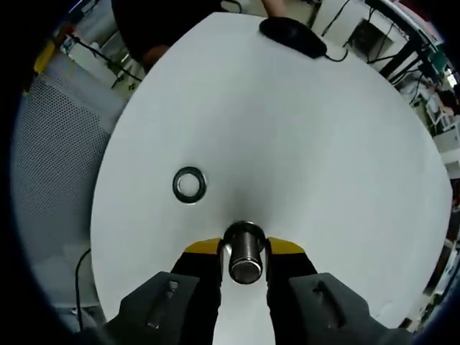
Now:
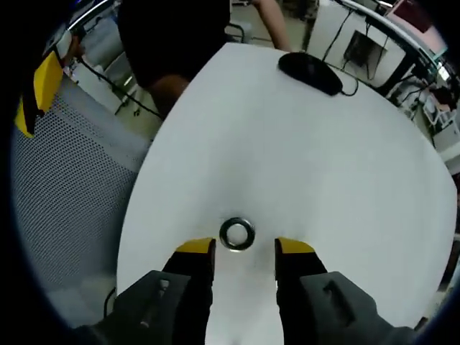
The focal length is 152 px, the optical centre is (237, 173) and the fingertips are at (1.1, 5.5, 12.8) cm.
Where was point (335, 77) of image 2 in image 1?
[319, 41]
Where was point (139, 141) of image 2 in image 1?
[116, 102]
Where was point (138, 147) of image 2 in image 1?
[114, 108]
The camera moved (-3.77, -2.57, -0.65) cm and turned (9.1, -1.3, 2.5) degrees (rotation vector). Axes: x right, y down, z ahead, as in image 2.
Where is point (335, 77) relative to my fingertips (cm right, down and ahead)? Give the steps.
Same point in image 1: (319, 41)
Lens distortion: too large to triangulate
Estimated depth ≈ 17.6 cm
Right of the camera ≈ 16.3 cm
Down from the camera ≈ -16.0 cm
Offset = (right, down, depth) - fingertips = (16.3, -16.0, 17.6) - (1.1, 5.5, 12.8) = (15.2, -21.5, 4.8) cm
If I closed now, would that point be between the fingertips? no
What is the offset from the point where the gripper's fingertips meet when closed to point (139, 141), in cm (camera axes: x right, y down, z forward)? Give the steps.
Same point in image 1: (116, 102)
Lens distortion: too large to triangulate
Estimated depth ≈ 17.0 cm
Right of the camera ≈ -13.3 cm
Down from the camera ≈ -4.3 cm
Offset = (right, down, depth) - fingertips = (-13.3, -4.3, 17.0) - (1.1, 5.5, 12.8) = (-14.4, -9.8, 4.2) cm
If I closed now, would that point be between the fingertips? no
